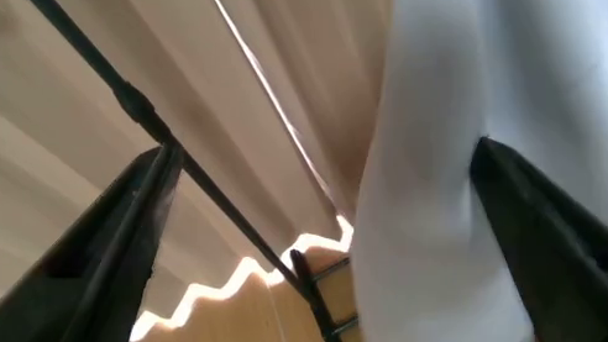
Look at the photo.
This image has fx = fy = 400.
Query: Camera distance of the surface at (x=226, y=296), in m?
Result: 1.28 m
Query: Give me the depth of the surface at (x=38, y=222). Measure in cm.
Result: 85 cm
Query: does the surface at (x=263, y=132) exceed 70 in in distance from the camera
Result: No
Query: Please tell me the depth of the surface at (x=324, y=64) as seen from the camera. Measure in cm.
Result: 81 cm
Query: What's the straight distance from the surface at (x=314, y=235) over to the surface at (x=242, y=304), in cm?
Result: 31 cm
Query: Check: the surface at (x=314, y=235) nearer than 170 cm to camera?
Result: Yes
